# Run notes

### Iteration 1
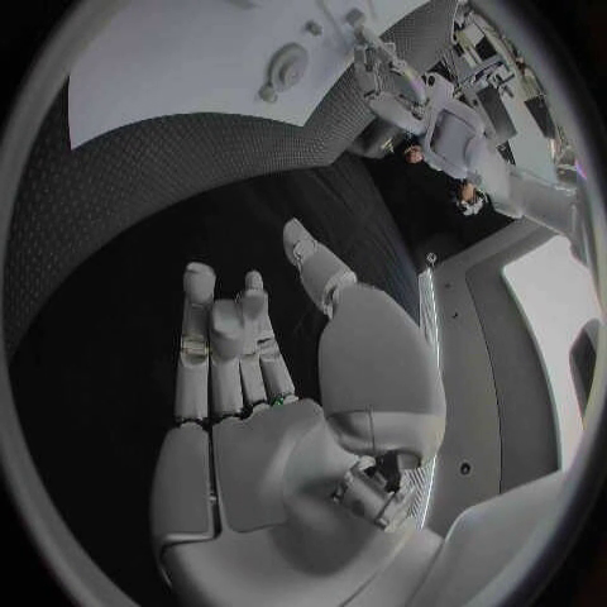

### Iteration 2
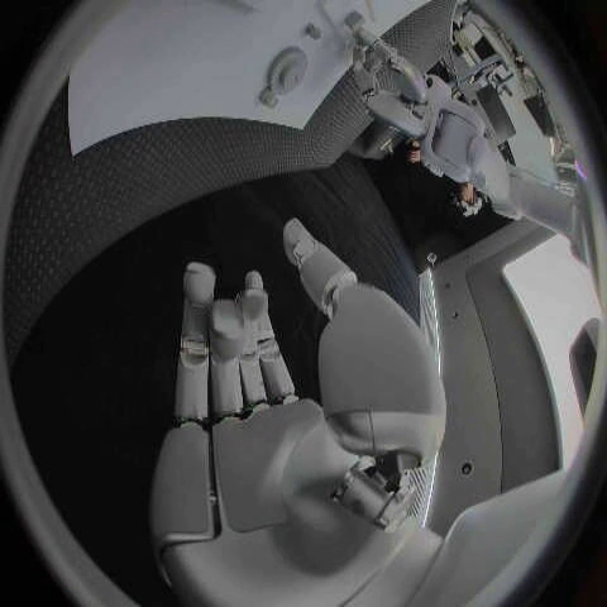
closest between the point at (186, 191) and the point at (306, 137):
the point at (186, 191)
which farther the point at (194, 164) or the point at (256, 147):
the point at (256, 147)
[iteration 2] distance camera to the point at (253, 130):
22.3 centimetres
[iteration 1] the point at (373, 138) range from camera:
110.2 centimetres
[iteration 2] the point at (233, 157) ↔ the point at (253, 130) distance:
5.1 centimetres
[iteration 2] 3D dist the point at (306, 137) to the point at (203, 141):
29.0 centimetres
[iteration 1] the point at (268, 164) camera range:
36.4 centimetres
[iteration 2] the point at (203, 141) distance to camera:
16.7 centimetres
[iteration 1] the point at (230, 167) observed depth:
26.9 centimetres
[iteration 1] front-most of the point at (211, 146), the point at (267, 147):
the point at (211, 146)
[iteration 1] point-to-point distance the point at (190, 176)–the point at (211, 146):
5.1 centimetres
